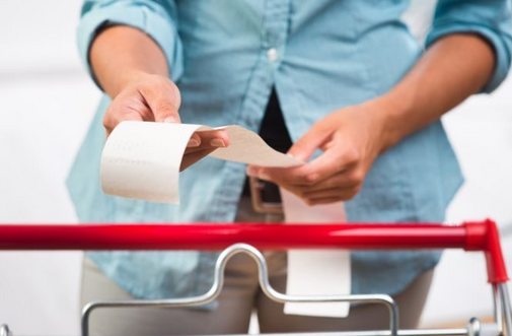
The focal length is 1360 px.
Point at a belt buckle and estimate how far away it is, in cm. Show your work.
Position in the image: (260, 199)
Edges: (248, 177), (276, 213)
Apparent size = √((276 − 248)² + (213 − 177)²) = 46 px
Real size ≈ 5.8 cm
Distance = focal length × real size / apparent size = 1360 × 5.8 / 46 = 171.5 cm
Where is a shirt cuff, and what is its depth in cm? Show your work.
Position in the image: (490, 39)
Edges: (446, 25), (508, 69)
Apparent size = √((508 − 446)² + (69 − 25)²) = 76 px
Real size ≈ 10.1 cm
Distance = focal length × real size / apparent size = 1360 × 10.1 / 76 = 180.7 cm
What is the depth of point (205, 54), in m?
1.710
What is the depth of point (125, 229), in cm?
161.0
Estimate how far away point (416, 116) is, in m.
1.751
